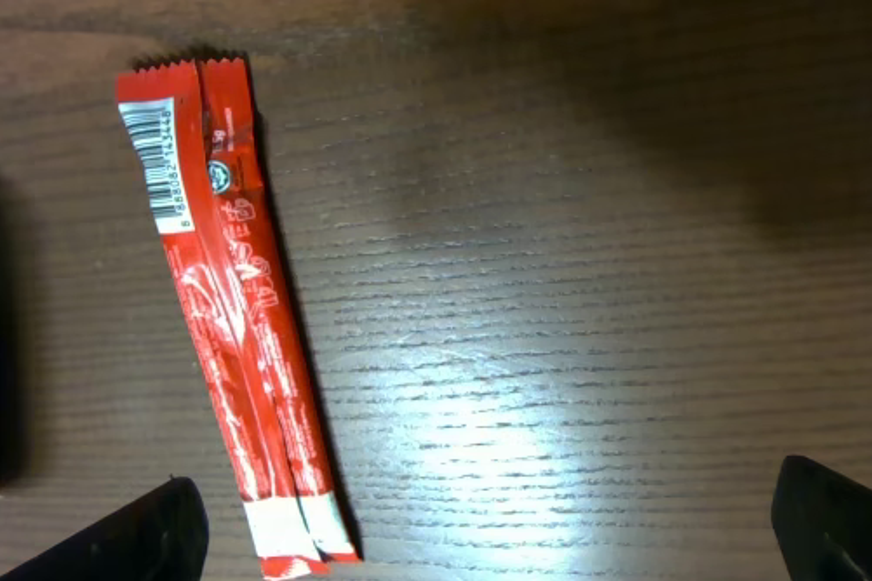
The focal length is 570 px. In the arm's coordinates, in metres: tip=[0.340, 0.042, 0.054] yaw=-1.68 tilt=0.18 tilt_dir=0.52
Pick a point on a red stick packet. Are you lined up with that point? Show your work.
Red stick packet: at (185, 101)
Spot straight below the gripper: (502, 370)
Offset right in the picture ≈ -0.078 m
Offset up in the picture ≈ 0.071 m
Picture right, in the arm's axes = (cos(yaw), sin(yaw)) = (cos(-1.68), sin(-1.68)) = (-0.109, -0.994)
Picture up, in the arm's axes = (-sin(yaw), cos(yaw)) = (0.994, -0.109)
Move = offset right · picture right + offset up · picture up = -0.078 · (-0.109, -0.994) + 0.071 · (0.994, -0.109) = (0.079, 0.070) m
New position = tip + move = (0.340, 0.042) + (0.079, 0.070) = (0.419, 0.112) m
Length of the move = √(0.079² + 0.070²) = 0.106 m
Lined up (within 0.02 m)? 0.106 ≥ 0.02, so no
